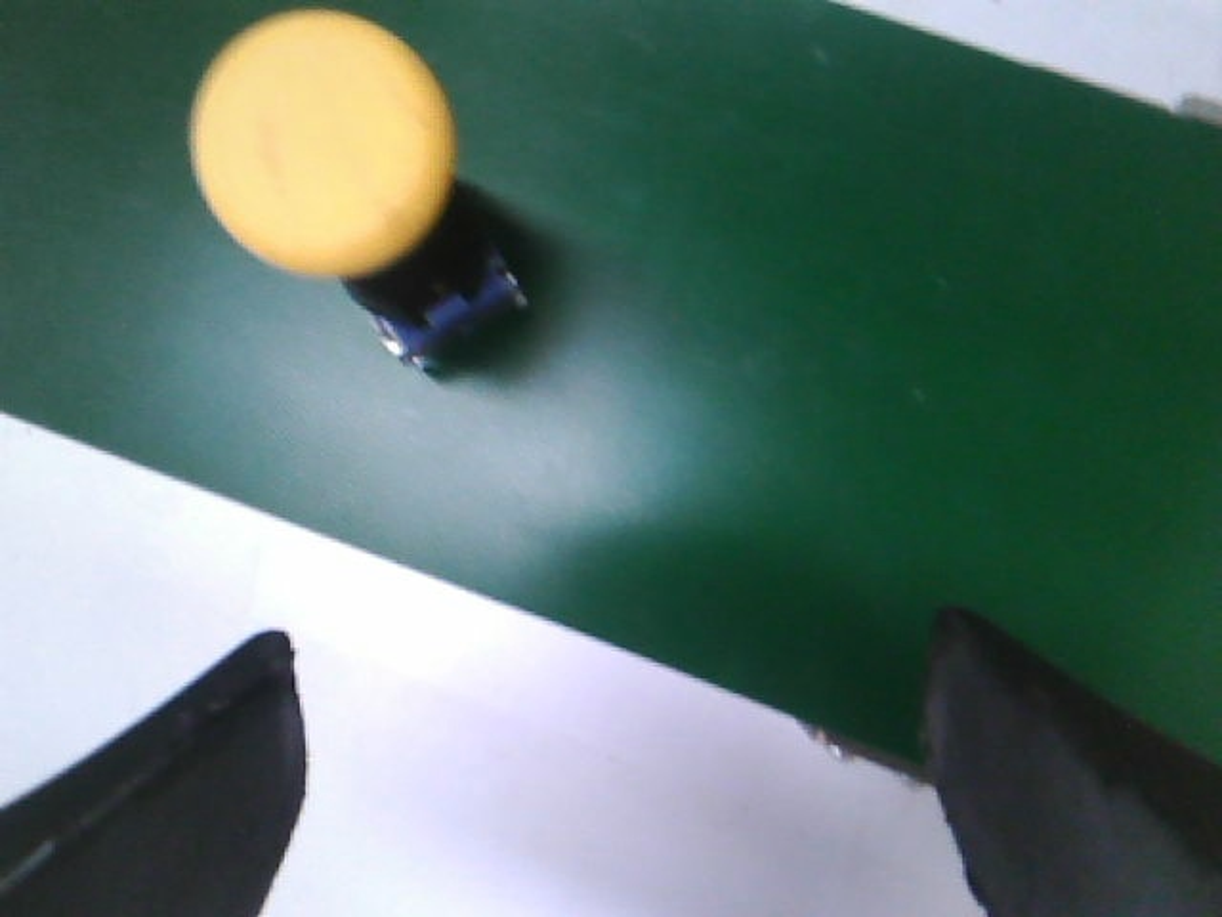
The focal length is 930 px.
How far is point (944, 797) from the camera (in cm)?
11.3
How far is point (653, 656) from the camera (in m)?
0.193
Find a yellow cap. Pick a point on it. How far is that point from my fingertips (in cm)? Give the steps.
Where the fingertips would meet: pixel (622, 692), depth ≈ 11.7 cm
Yellow cap: pixel (325, 148), depth ≈ 11.7 cm
Forward = object depth - fingertip depth = 11.7 - 11.7 = 0.0 cm
Right of the fingertips ≈ -3.7 cm
Down from the fingertips ≈ -6.8 cm
Distance = √(forward² + right² + down²) = √(0.0² + (-3.7)² + (-6.8)²) = 7.7 cm
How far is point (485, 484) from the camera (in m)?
0.198
